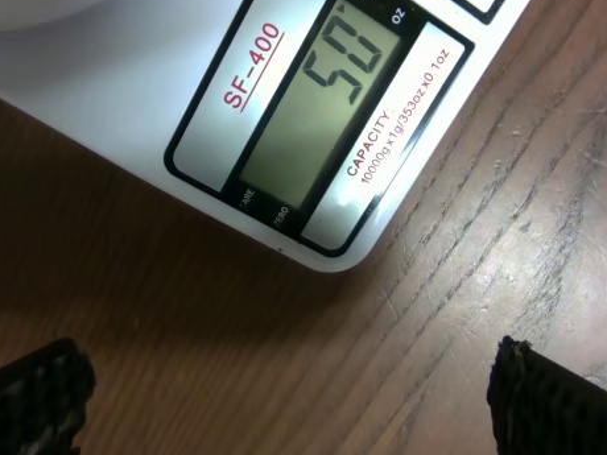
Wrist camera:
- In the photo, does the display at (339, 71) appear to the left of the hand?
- no
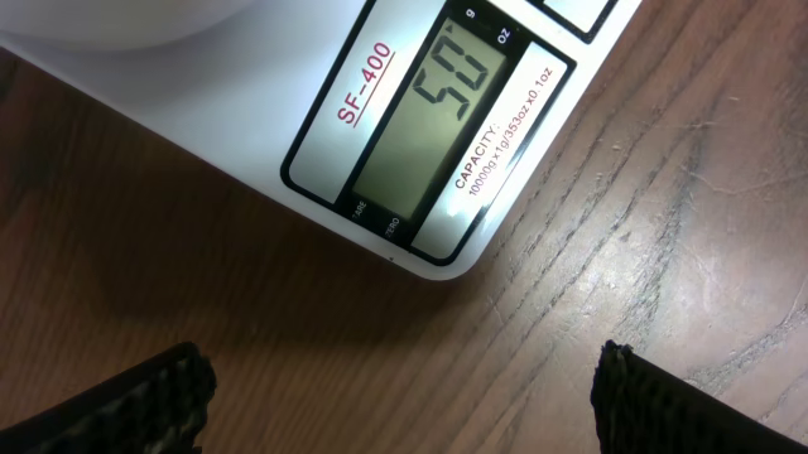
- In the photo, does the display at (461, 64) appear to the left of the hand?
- no
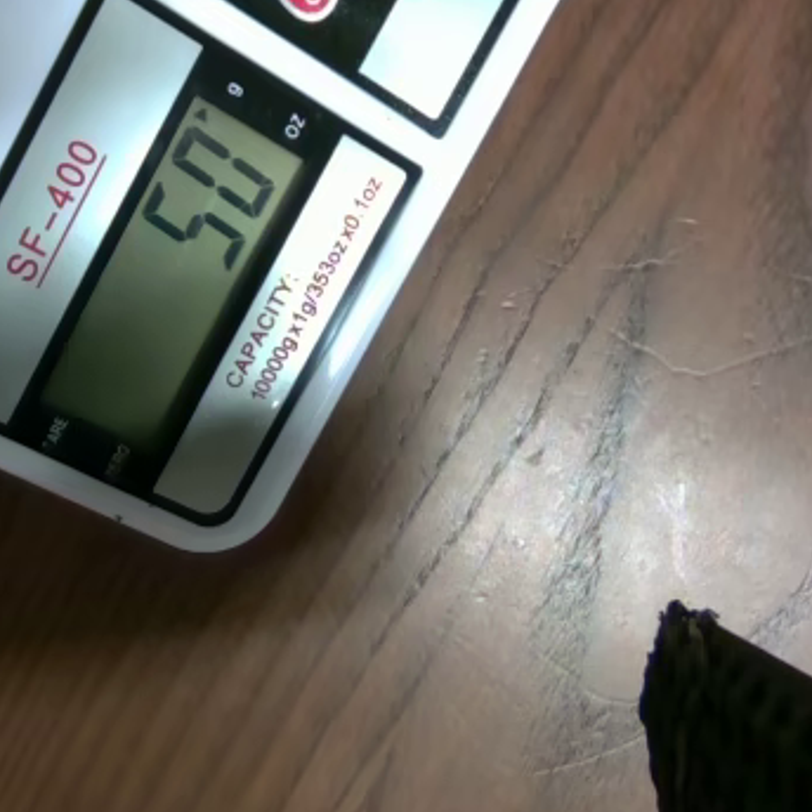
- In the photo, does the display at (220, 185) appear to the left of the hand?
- yes
